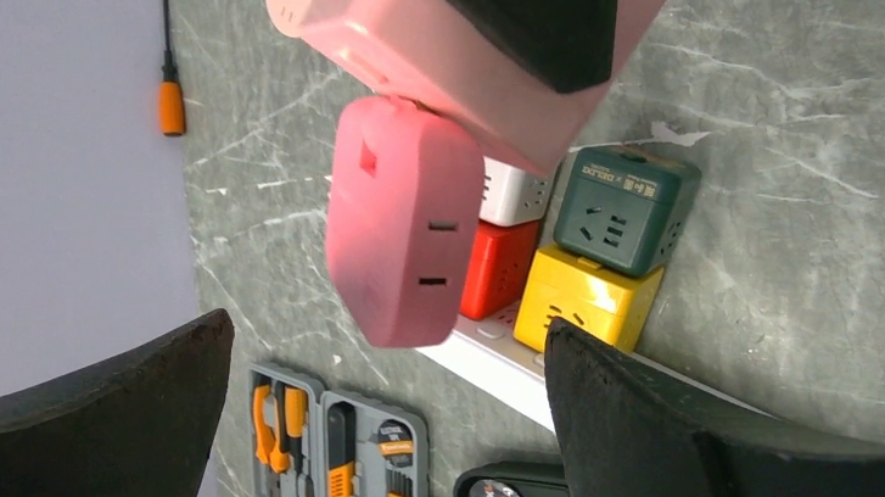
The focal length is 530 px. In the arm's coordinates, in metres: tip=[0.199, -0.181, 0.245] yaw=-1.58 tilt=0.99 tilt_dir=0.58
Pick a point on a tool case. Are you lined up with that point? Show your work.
Tool case: at (341, 481)
Spot straight below the gripper: (613, 266)
Gap right in the picture ≈ -0.264 m
Gap up in the picture ≈ -0.240 m
Picture right, in the arm's axes = (cos(yaw), sin(yaw)) = (cos(-1.58), sin(-1.58)) = (-0.009, -1.000)
Picture up, in the arm's axes = (-sin(yaw), cos(yaw)) = (1.000, -0.009)
Move = gap right × picture right + gap up × picture up = -0.264 × (-0.009, -1.000) + (-0.240) × (1.000, -0.009) = (-0.238, 0.266) m
Goal = tip + move = (0.199, -0.181) + (-0.238, 0.266) = (-0.039, 0.085) m
Distance to move = √((-0.238)² + 0.266²) = 0.357 m
Lined up (within 0.02 m)? 0.357 ≥ 0.02, so no
